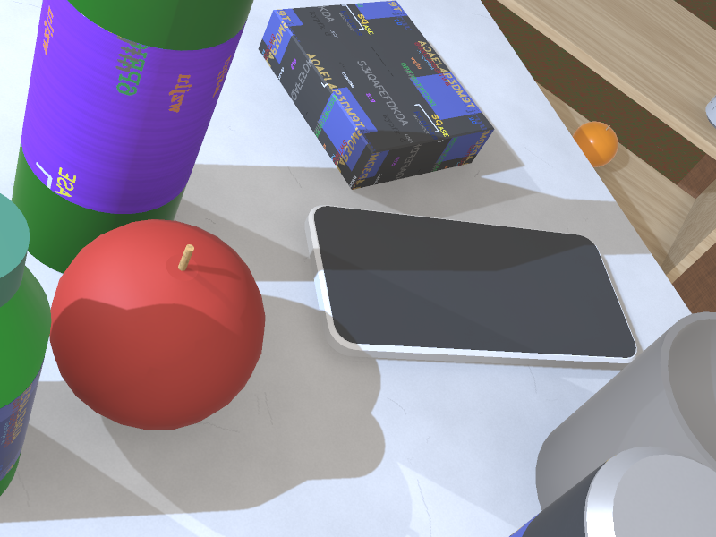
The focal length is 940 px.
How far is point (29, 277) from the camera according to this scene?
9.25 inches

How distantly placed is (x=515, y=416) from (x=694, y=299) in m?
1.456

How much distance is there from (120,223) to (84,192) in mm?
19

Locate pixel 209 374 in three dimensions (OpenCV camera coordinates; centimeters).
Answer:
(-4.5, 3.2, 28.7)

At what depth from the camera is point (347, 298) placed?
0.380 metres

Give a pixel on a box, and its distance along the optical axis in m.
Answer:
(373, 90), 0.438 m

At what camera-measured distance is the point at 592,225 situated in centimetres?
48.3

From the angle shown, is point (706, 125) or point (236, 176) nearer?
point (236, 176)

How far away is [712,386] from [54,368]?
0.819 ft

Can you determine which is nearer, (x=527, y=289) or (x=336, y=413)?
(x=336, y=413)

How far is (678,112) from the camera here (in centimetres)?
129.8

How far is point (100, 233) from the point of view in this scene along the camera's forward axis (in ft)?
1.077

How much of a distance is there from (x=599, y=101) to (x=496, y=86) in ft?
6.074

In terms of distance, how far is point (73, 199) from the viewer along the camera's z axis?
0.316 m

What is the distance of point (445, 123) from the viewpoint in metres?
0.443

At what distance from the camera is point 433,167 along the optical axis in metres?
0.456

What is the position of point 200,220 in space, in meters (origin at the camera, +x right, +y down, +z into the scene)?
(-0.065, -0.020, 0.386)

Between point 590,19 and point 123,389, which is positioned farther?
point 590,19
